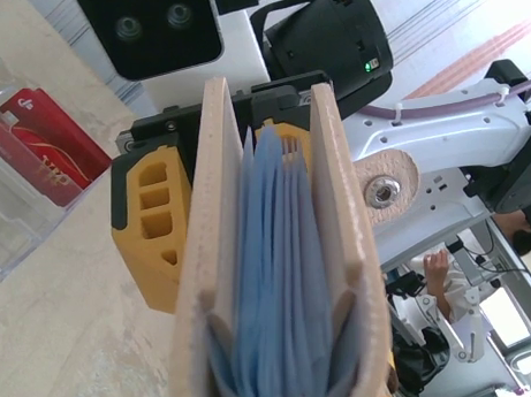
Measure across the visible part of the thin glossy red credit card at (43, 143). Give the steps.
Real span ≈ 6.2 cm
Edge pixels: (17, 170), (69, 118)
Span in pixels = √((69 - 17)² + (170 - 118)²) = 74 px
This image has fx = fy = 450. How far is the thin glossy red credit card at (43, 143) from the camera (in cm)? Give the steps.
Distance = focal length · real span / span in pixels = 450 · 6.2 / 74 = 37.7 cm
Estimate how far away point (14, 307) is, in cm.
34.1
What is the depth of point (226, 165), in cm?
7.3
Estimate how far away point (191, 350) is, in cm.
5.1
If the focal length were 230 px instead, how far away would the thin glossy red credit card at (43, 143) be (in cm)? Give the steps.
Distance = focal length · real span / span in pixels = 230 · 6.2 / 74 = 19.3 cm
